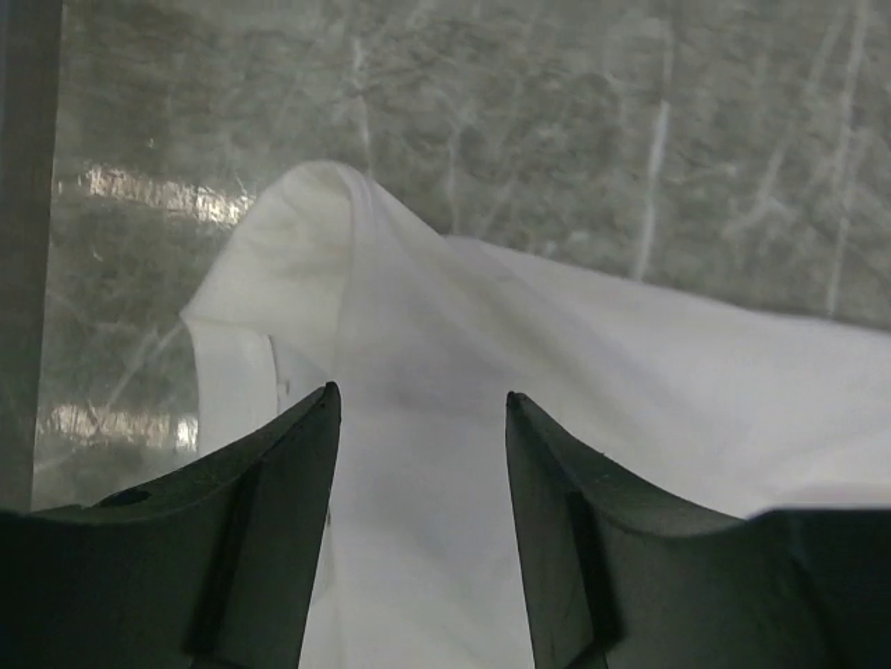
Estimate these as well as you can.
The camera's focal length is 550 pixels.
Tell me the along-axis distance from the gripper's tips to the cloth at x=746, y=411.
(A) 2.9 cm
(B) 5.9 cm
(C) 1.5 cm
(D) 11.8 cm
(B) 5.9 cm

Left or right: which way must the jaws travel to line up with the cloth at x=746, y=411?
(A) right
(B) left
(A) right

